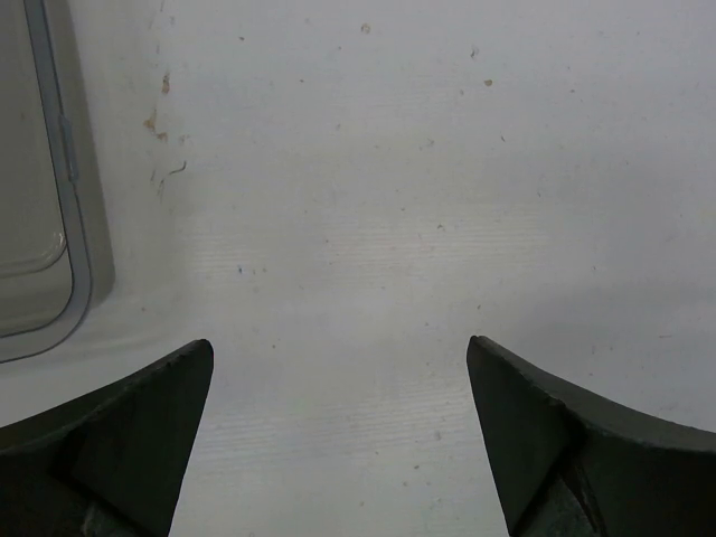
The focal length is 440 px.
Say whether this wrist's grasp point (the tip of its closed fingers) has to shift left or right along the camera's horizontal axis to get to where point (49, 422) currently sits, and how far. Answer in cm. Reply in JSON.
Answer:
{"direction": "left", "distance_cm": 5.2}

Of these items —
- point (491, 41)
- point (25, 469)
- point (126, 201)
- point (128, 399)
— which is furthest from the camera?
point (491, 41)

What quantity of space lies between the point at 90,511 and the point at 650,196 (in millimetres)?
416

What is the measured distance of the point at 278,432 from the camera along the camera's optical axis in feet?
1.084

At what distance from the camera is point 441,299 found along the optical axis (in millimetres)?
343

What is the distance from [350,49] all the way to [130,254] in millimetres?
234

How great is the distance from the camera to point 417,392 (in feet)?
1.113

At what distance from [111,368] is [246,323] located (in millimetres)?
105

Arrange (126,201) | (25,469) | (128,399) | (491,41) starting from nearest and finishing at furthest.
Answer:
(25,469) < (128,399) < (126,201) < (491,41)

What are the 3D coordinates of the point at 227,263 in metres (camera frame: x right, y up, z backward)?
(-0.105, 0.007, -0.332)

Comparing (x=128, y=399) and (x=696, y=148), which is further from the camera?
(x=696, y=148)

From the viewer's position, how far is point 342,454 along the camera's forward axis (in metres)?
0.334

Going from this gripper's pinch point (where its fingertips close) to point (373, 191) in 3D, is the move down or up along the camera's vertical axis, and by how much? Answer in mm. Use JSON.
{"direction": "up", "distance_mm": 87}

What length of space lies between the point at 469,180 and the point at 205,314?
0.231 metres

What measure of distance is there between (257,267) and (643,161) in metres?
0.328

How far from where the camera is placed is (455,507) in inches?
13.33

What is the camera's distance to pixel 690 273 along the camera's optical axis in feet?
1.179

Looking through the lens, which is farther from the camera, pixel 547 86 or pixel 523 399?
pixel 547 86

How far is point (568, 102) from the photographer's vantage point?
1.172 feet

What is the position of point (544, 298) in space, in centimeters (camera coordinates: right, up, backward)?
(14.4, -2.1, -34.9)

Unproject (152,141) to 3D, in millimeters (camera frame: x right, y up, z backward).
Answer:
(-163, 100, -331)

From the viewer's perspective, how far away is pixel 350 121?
1.127 ft

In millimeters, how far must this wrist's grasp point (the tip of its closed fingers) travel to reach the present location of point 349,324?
190

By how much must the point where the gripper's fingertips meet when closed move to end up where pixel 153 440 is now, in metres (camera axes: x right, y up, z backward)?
(-0.043, -0.017, 0.043)

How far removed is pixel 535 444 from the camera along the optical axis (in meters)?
0.096

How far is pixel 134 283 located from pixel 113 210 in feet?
0.188
